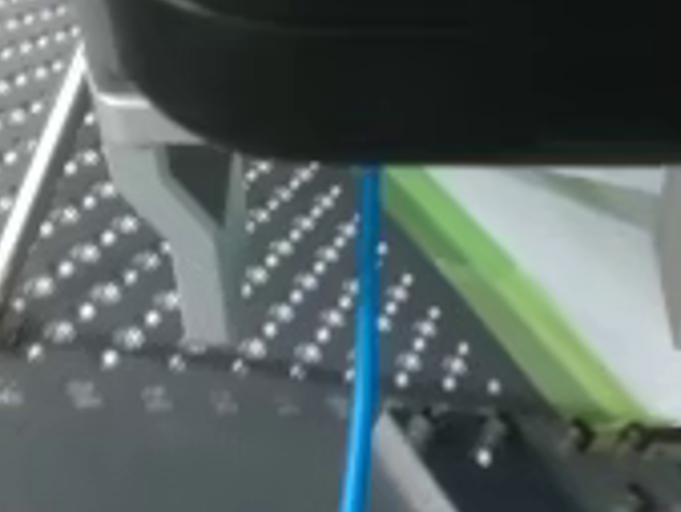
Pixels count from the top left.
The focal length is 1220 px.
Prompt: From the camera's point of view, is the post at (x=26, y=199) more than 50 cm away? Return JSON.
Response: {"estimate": false}

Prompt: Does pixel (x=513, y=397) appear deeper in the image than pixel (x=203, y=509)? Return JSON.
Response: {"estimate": true}

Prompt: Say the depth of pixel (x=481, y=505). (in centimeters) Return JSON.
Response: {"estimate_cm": 32.9}

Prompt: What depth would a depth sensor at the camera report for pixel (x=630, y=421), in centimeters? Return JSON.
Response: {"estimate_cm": 42.2}

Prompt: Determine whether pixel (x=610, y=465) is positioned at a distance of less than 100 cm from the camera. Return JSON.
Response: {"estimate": true}

